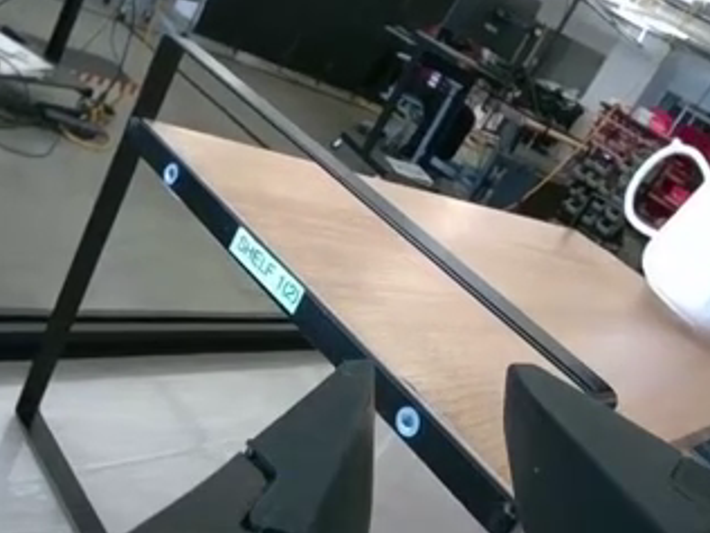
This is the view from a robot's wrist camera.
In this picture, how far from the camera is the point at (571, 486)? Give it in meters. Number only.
0.078
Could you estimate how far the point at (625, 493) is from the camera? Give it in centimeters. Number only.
6.6
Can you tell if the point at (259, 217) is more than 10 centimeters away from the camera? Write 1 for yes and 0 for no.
1
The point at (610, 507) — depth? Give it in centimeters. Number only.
6.9
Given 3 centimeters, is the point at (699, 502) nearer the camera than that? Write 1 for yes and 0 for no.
0
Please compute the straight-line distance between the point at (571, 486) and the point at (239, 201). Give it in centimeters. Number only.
19.0
